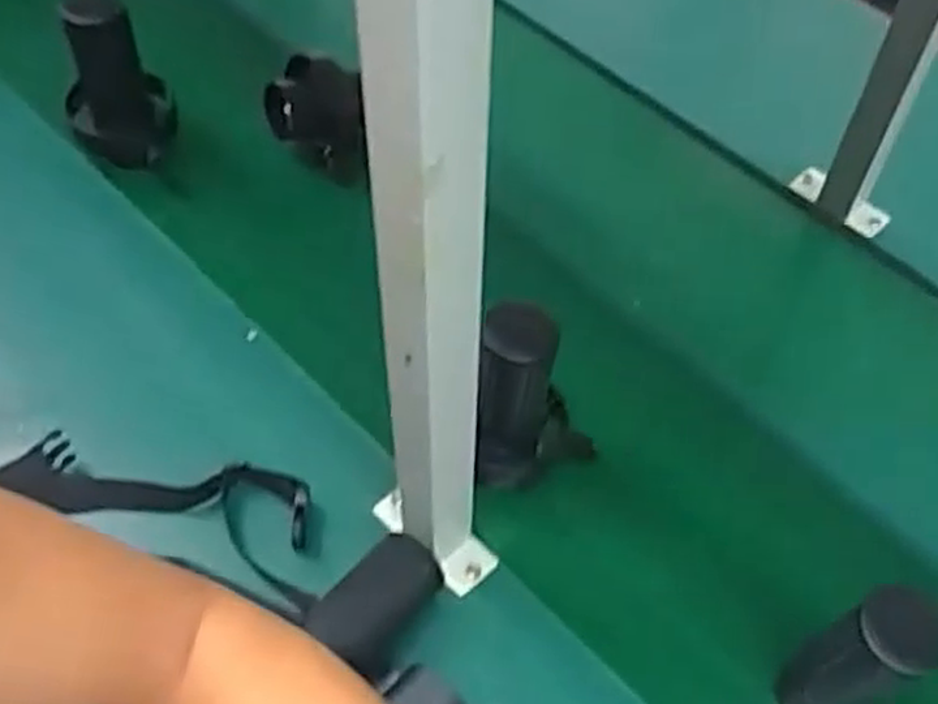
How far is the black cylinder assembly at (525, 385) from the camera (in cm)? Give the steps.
Edges: (525, 301), (525, 485)
True span ≈ 13.8 cm
Span in pixels = 485 - 301 = 184 px
Focal length ≈ 960 px
Distance from the camera = focal length · true span / span in pixels = 960 · 13.8 / 184 = 72.0 cm
